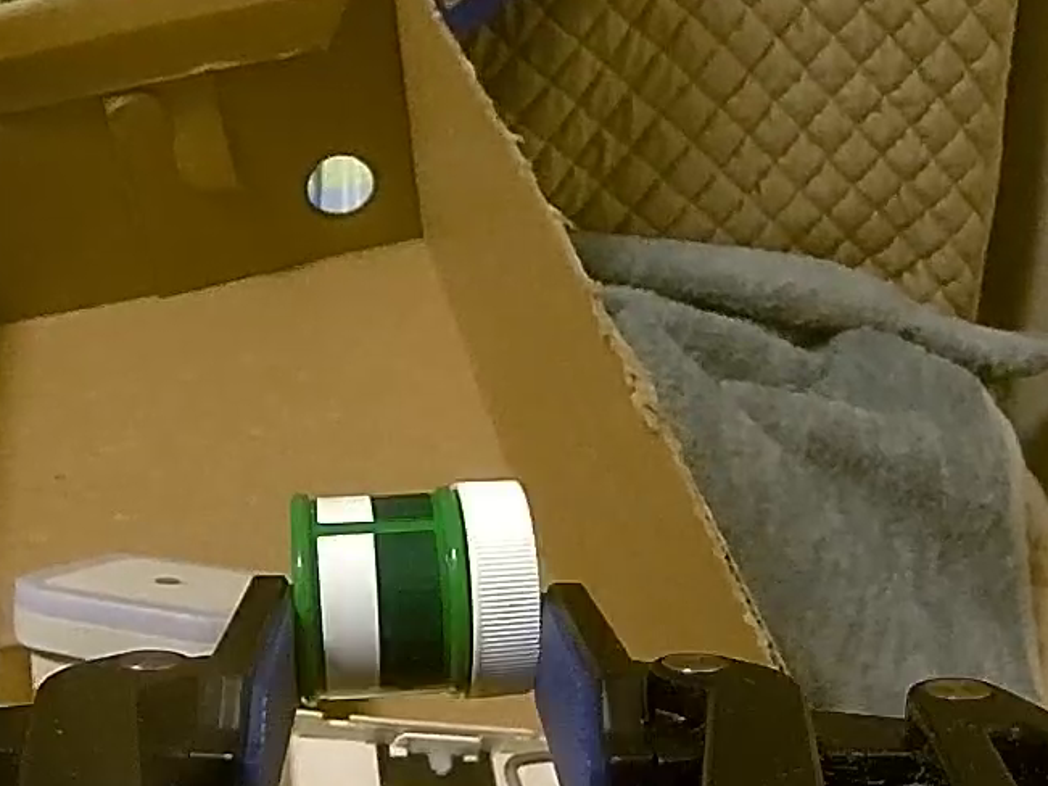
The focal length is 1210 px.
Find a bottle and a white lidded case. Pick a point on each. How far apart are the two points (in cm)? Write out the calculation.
Bottle: at (412, 583), depth ≈ 14.4 cm
White lidded case: at (137, 604), depth ≈ 27.5 cm
Difference across the image ≈ 7.4 cm
Depth difference = 27.5 − 14.4 = 13.1 cm
Distance = √(difference across the image² + depth difference²) = √(7.4² + 13.1²) = 15.0 cm
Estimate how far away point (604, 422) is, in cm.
22.3
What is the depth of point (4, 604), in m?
0.34
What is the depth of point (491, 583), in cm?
14.3
